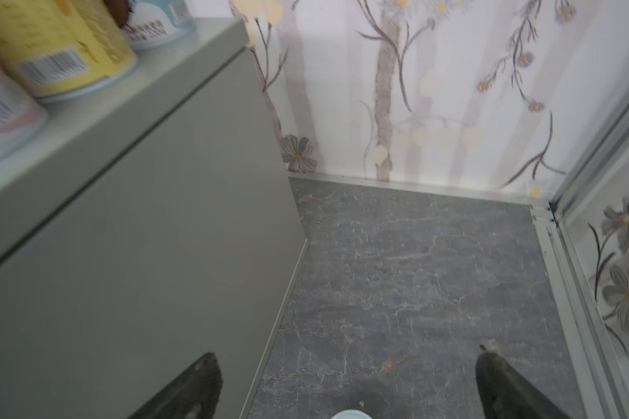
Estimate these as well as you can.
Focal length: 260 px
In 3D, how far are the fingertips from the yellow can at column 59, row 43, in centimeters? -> 22.0
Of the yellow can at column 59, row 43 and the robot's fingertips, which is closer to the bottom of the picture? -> the robot's fingertips
